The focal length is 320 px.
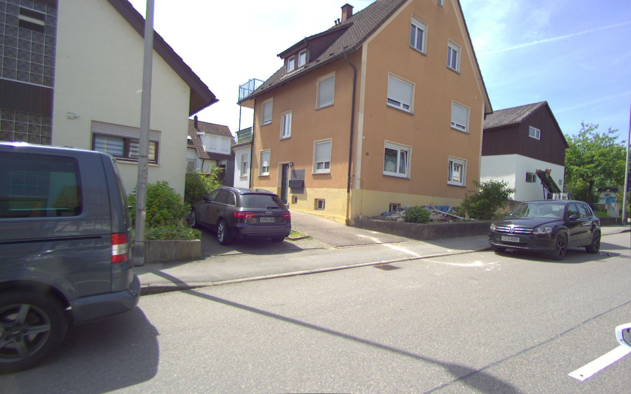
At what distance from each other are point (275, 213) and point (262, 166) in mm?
11299

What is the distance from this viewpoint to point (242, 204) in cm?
787

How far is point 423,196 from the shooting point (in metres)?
15.6

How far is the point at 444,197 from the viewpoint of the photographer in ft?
54.9

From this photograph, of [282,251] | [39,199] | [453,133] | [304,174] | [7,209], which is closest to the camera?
[7,209]

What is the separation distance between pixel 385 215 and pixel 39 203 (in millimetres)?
10690

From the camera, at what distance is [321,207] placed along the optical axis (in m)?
14.5

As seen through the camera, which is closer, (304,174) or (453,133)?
(304,174)

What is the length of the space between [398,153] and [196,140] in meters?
29.0

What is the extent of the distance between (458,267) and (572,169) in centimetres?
2817

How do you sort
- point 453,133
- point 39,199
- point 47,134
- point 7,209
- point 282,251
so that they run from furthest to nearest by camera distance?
point 453,133 > point 47,134 > point 282,251 > point 39,199 > point 7,209

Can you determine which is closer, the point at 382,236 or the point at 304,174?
the point at 382,236

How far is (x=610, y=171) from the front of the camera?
2632cm

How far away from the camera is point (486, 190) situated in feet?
46.9

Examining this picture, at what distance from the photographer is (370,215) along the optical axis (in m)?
12.8

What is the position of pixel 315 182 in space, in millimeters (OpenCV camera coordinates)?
(-89, -723, 14540)

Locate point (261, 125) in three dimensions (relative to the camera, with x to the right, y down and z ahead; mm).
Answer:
(-3317, -4116, 18841)

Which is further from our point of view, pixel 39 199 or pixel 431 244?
pixel 431 244

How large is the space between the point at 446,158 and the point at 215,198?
11743mm

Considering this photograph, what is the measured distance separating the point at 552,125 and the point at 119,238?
31571 mm

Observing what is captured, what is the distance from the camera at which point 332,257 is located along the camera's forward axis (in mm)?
7648

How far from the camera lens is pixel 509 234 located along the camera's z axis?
29.8 feet

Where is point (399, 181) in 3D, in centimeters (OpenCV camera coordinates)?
(365, -79, 1443)
